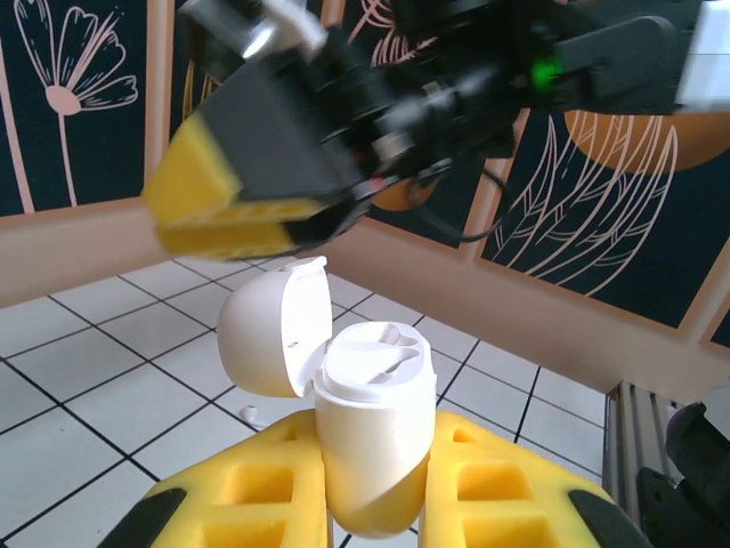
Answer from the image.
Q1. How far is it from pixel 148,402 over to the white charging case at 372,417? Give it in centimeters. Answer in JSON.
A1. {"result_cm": 46.9}

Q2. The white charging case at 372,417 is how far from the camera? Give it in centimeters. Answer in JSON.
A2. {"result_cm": 6.8}

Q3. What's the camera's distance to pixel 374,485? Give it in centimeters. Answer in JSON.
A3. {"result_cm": 7.1}

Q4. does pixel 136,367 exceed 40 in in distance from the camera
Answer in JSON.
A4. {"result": false}

